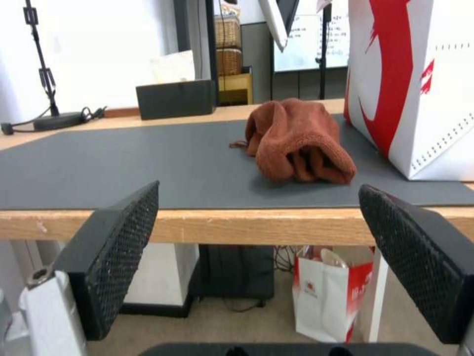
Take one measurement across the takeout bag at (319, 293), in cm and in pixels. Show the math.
Real size ≈ 26.7 cm
Opposite edges: (292, 293), (364, 295)
Apparent size = sqrt((364 - 292)^2 + (295 - 293)^2) = 72 px
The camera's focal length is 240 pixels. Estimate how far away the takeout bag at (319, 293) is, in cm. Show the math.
Depth = focal length * real size / apparent size = 240 * 26.7 / 72 = 89.0 cm
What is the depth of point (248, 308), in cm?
112.0
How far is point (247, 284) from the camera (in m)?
1.146
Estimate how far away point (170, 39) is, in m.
1.061
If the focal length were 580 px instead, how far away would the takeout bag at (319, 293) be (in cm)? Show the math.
Depth = focal length * real size / apparent size = 580 * 26.7 / 72 = 215.1 cm
